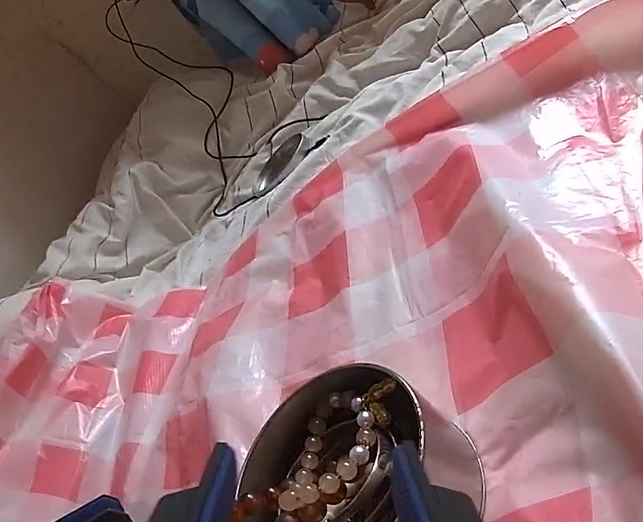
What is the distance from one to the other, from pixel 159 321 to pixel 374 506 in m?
0.389

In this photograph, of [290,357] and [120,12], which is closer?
[290,357]

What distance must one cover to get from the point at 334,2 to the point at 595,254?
2.559ft

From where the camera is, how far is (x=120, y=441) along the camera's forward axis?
378 millimetres

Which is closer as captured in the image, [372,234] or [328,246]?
[372,234]

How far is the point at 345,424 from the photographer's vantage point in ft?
0.627

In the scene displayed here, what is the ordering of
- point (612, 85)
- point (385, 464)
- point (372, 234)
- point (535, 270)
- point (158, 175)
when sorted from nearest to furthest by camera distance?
point (385, 464) < point (535, 270) < point (612, 85) < point (372, 234) < point (158, 175)

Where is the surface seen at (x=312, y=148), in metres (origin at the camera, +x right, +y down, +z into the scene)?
(-0.011, -0.141, 0.553)

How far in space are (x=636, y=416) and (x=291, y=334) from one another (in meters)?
0.229

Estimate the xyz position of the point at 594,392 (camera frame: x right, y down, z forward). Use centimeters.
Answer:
(9.5, 4.1, 13.2)

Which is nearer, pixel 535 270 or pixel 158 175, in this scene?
pixel 535 270

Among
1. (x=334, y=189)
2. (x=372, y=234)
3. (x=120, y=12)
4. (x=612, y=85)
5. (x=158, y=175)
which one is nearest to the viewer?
(x=612, y=85)

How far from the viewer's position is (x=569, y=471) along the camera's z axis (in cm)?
12.7

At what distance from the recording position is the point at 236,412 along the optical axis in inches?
10.67

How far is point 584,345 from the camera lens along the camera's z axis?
0.455 feet

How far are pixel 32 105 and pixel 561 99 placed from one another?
111.7 centimetres

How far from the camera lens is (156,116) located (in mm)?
795

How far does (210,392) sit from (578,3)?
49.1cm

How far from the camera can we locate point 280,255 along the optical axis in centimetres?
38.5

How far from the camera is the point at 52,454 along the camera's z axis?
365mm

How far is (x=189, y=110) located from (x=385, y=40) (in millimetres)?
370

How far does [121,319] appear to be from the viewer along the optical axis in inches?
20.89

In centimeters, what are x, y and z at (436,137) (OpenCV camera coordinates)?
(8.3, -9.3, 31.9)
